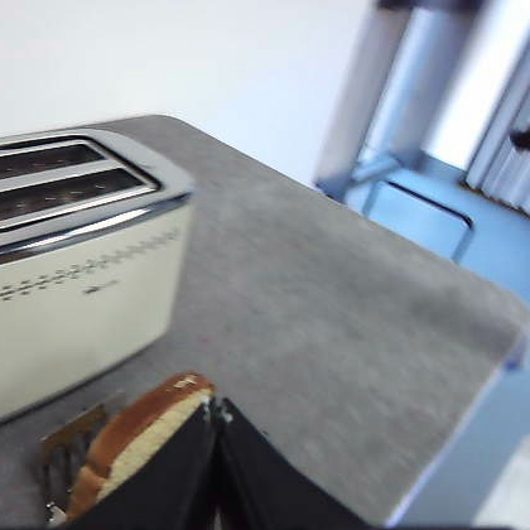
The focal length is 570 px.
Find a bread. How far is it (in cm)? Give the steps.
Position in the image: (144, 427)
Endpoints: (70, 498), (195, 373)
Span in pixels = sqrt((195 - 70)^2 + (498 - 373)^2) = 177 px
Physical span ≈ 10.8 cm
Depth = focal length * physical span / span in pixels = 570 * 10.8 / 177 = 34.8 cm
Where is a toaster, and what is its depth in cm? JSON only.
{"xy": [23, 256], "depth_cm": 38.0}
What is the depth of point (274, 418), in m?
0.550
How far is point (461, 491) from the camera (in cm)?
53.4
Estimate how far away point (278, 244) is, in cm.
83.1
